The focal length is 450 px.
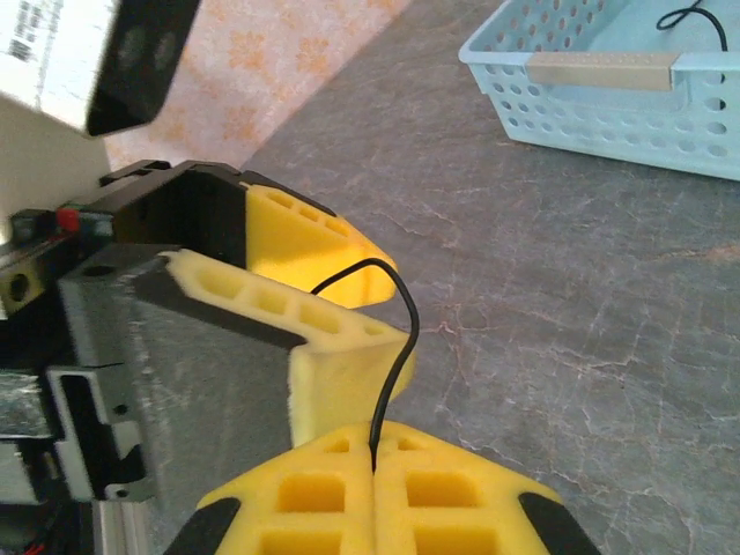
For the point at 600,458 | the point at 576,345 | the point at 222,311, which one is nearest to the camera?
the point at 222,311

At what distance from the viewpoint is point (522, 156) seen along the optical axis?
0.339 metres

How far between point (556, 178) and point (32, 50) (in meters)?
0.291

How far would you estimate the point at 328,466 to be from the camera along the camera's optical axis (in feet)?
0.239

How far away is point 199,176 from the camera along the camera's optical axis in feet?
0.517

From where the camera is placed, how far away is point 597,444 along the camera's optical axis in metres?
0.202

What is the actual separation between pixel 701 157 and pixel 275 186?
22.4 centimetres

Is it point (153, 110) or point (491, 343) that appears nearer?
point (153, 110)

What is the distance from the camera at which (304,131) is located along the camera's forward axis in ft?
1.883

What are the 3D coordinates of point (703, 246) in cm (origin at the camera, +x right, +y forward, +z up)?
(16.8, 22.9, 1.4)

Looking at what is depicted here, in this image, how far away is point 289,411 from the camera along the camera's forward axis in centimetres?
9.4

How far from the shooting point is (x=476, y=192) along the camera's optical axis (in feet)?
1.122

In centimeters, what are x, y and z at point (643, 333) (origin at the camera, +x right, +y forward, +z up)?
(13.2, 22.0, -2.9)

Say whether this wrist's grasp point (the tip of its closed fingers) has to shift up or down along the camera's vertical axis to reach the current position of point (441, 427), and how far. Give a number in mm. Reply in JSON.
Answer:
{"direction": "down", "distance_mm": 48}

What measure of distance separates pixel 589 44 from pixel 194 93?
0.464m

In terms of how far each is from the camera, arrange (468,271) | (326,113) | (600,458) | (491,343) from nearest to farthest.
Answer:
(600,458) < (491,343) < (468,271) < (326,113)

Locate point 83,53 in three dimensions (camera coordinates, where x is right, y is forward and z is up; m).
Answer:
(-0.061, 0.093, 0.046)

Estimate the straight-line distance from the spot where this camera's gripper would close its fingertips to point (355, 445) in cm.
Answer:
1.4

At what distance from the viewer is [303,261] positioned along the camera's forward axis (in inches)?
6.62

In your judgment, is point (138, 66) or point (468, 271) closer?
point (138, 66)

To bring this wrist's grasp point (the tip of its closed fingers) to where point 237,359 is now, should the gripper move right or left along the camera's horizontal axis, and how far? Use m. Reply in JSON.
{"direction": "left", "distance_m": 0.027}

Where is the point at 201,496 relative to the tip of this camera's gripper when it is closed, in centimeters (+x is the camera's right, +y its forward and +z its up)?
(-4.0, 0.9, -1.6)

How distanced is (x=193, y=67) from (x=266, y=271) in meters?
0.513

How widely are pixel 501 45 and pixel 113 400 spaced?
1.065 feet

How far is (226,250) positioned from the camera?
6.56 inches

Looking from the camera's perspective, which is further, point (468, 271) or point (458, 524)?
point (468, 271)

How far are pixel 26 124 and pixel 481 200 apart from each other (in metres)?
0.277
